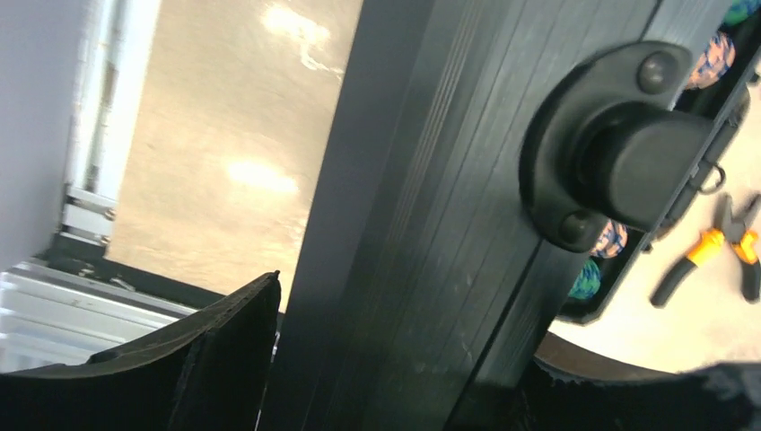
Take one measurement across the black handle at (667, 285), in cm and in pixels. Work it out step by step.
True size ≈ 5.9 cm
Opposite edges: (652, 304), (689, 259)
Size in the image = √((689 − 652)² + (304 − 259)²) = 58 px
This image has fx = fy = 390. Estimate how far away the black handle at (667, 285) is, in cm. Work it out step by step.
Distance = focal length × true size ÷ size in the image = 390 × 5.9 ÷ 58 = 39.7 cm
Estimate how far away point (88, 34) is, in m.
0.296
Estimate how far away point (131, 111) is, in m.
0.312
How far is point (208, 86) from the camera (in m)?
0.295
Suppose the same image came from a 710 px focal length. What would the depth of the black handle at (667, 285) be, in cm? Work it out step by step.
Distance = focal length × true size ÷ size in the image = 710 × 5.9 ÷ 58 = 72.2 cm
